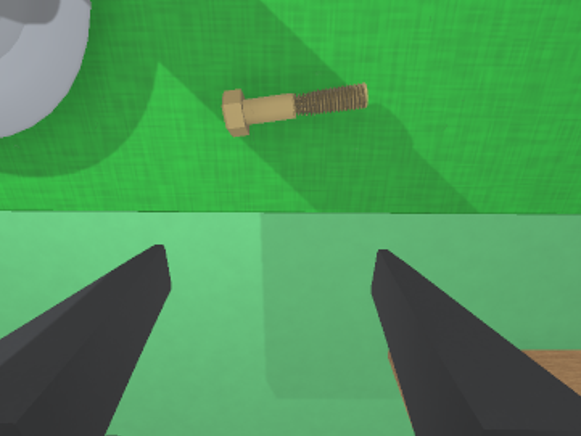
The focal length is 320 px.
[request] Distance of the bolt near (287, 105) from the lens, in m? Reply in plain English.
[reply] Seen from the camera, the bolt near (287, 105) lies at a depth of 0.255 metres.
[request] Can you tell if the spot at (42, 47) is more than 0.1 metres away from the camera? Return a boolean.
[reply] true
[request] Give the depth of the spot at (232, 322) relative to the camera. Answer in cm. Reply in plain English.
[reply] From where the picture was taken, the spot at (232, 322) is about 116.1 centimetres away.
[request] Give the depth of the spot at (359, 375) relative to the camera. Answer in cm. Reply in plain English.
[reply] From the viewpoint of this photo, the spot at (359, 375) is 127.2 centimetres away.
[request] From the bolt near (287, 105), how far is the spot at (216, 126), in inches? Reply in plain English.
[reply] The direct distance between the bolt near (287, 105) and the spot at (216, 126) works out to 2.8 inches.
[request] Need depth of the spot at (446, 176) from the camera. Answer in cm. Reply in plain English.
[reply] Relative to the camera, the spot at (446, 176) sits at a depth of 30.4 centimetres.
